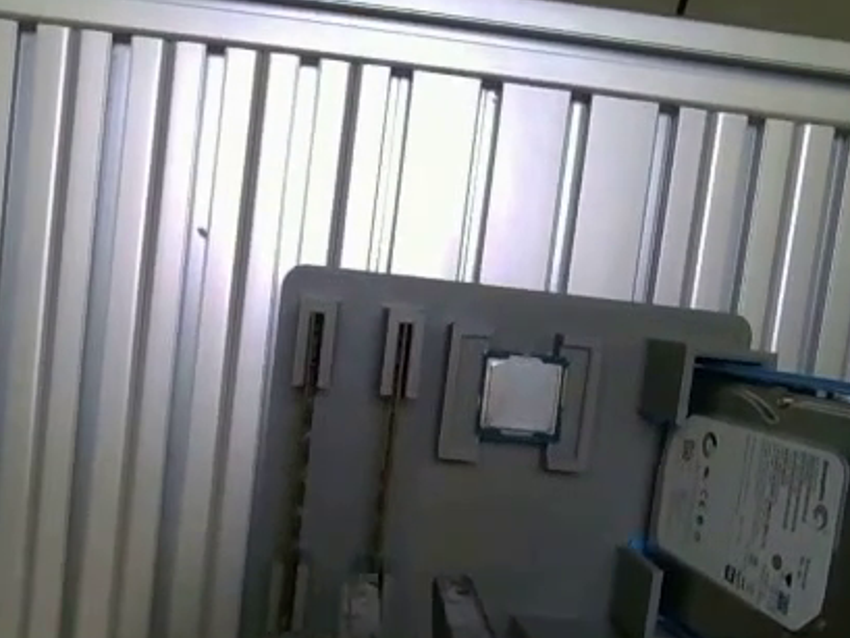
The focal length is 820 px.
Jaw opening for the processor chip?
0.033 m
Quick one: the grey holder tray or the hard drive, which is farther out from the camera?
the grey holder tray
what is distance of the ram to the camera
0.354 m
